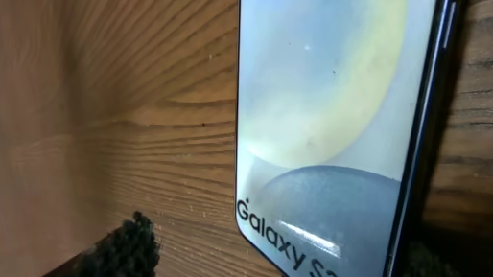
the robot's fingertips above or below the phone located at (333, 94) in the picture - below
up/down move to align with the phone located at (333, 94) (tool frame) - 3.9 cm up
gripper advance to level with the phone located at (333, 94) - 1.7 cm
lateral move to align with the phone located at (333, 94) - 1.5 cm right
